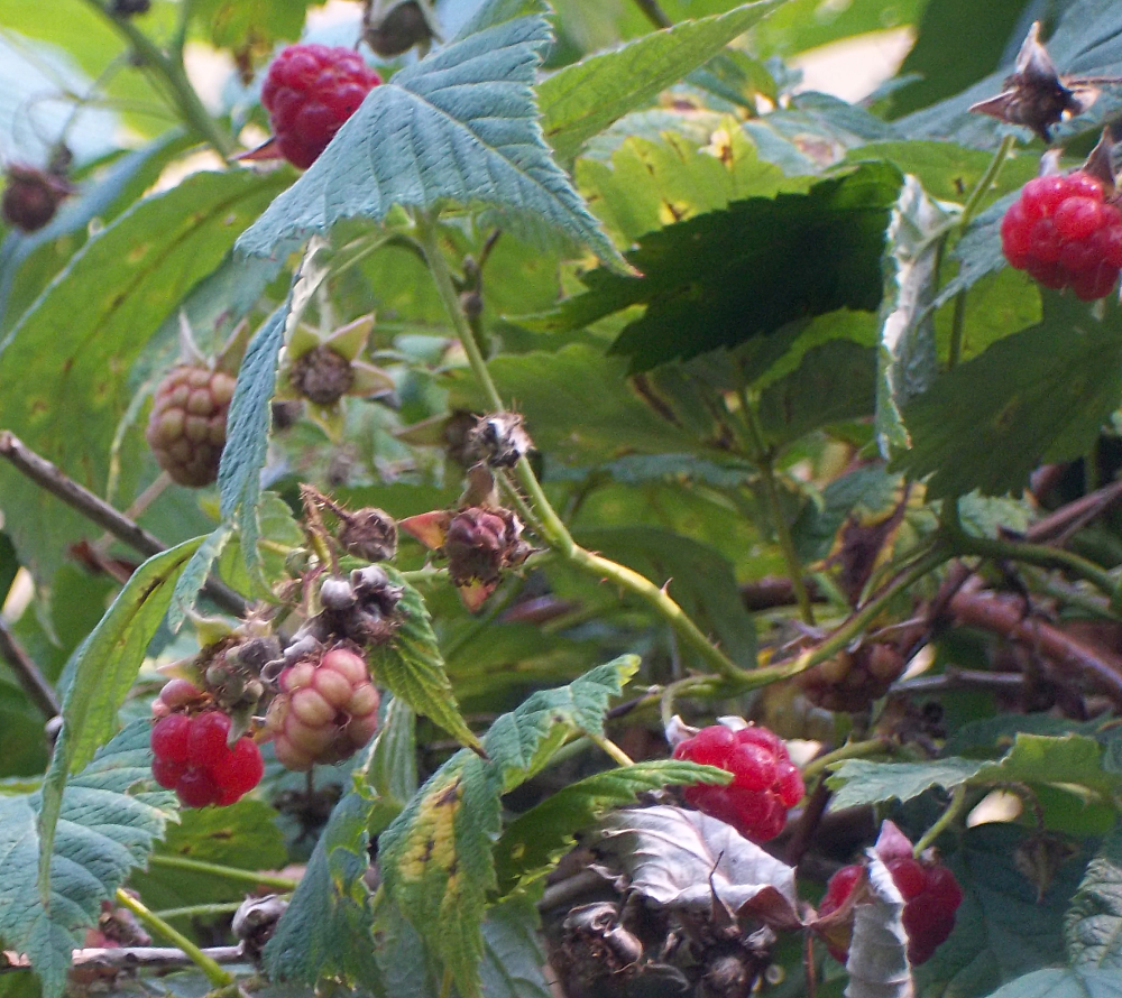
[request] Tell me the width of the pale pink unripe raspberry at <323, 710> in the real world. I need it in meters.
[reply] roughly 0.017m
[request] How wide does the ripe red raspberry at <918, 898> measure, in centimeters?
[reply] roughly 1.9cm
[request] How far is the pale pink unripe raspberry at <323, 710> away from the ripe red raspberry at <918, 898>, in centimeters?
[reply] roughly 9.1cm
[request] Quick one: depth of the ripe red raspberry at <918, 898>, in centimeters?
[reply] roughly 26.8cm
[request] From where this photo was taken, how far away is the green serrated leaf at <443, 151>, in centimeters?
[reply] roughly 26.6cm
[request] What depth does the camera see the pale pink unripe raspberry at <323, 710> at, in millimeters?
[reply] roughly 243mm
